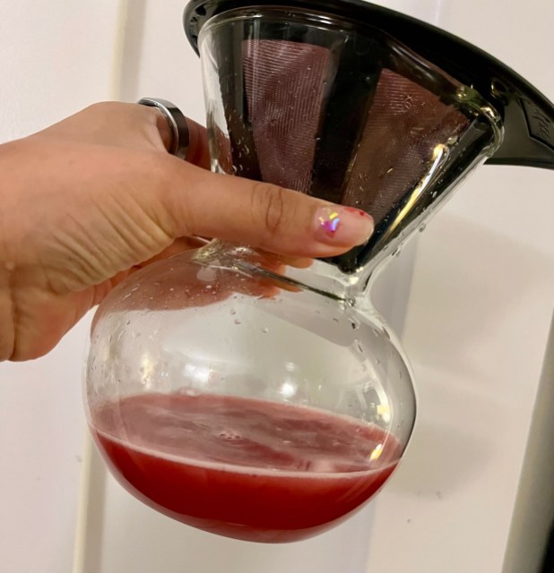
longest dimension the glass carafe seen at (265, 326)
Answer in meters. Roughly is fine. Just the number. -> 0.16
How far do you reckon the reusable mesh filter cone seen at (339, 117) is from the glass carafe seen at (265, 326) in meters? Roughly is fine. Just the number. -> 0.07
